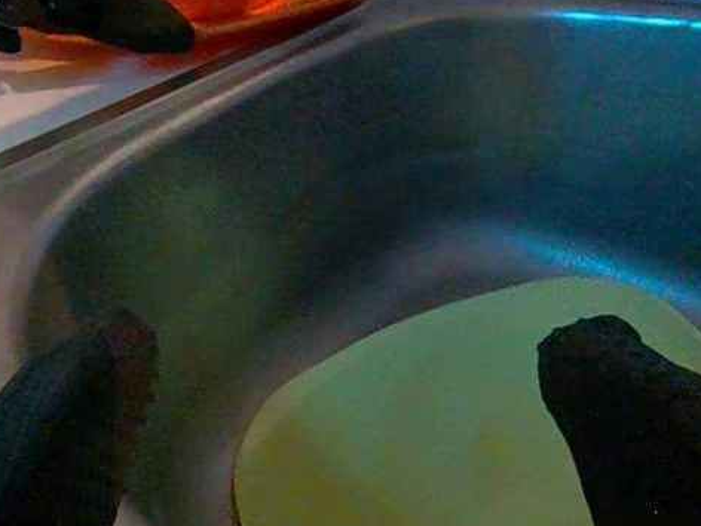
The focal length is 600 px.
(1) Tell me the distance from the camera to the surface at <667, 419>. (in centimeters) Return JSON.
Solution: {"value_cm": 7.3}
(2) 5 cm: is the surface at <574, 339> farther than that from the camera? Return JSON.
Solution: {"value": true}
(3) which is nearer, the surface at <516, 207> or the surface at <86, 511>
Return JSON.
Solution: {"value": "surface at <86, 511>"}
